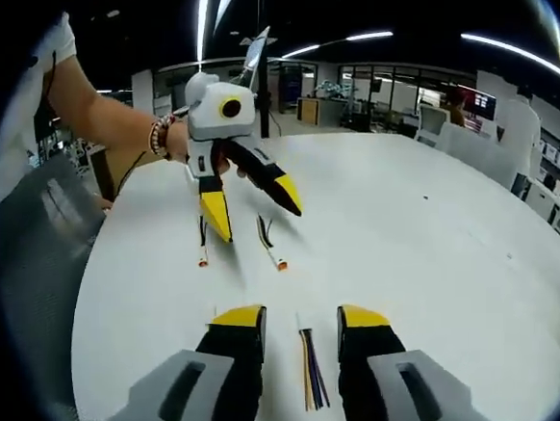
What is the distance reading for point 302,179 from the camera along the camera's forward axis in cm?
37.4

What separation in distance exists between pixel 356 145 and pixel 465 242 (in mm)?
463

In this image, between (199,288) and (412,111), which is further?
(412,111)

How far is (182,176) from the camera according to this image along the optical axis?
1.346ft

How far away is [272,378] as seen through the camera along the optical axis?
109mm

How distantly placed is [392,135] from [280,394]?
1.046 meters

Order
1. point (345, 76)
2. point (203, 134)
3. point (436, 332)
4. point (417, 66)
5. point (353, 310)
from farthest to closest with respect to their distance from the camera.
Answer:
1. point (345, 76)
2. point (417, 66)
3. point (203, 134)
4. point (436, 332)
5. point (353, 310)

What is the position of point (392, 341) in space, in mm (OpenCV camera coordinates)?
(43, 52, 59)

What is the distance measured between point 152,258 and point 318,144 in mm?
540

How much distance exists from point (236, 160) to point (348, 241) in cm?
16.9

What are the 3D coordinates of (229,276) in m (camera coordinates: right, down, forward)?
(-0.051, 0.065, 0.193)

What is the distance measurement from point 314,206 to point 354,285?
14.4 centimetres

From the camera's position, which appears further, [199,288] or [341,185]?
[341,185]

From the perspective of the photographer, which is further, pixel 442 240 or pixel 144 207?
pixel 144 207

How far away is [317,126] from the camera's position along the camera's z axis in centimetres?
466.6

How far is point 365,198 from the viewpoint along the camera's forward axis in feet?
1.035

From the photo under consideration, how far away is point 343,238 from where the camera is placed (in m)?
0.236

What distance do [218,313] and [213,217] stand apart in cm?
8.6

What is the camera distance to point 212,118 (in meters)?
0.202

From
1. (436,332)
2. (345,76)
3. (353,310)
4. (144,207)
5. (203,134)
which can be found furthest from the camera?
(345,76)

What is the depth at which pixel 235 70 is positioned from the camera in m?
5.170

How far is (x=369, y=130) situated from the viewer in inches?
170.65

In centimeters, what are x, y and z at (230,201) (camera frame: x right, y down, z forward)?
(-7.7, -1.4, 31.2)
